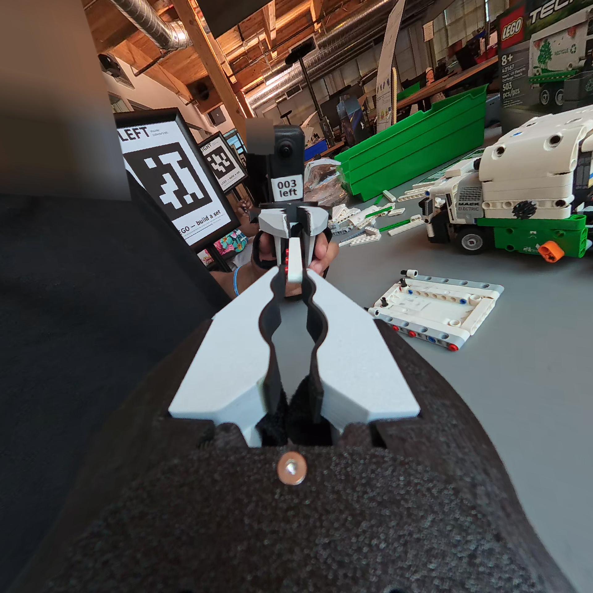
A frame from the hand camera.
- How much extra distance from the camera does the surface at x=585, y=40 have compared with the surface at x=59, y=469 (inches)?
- 6.1 in
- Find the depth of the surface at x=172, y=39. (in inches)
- 118.4 in
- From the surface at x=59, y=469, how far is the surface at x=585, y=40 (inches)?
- 28.3 in
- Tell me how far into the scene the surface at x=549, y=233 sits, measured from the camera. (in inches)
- 7.4 in
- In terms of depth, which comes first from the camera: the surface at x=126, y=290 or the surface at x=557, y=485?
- the surface at x=557, y=485
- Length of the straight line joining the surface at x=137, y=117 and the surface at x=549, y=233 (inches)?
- 28.3 in
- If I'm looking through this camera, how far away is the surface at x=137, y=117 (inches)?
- 21.0 in
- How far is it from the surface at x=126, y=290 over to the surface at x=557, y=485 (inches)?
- 13.2 in
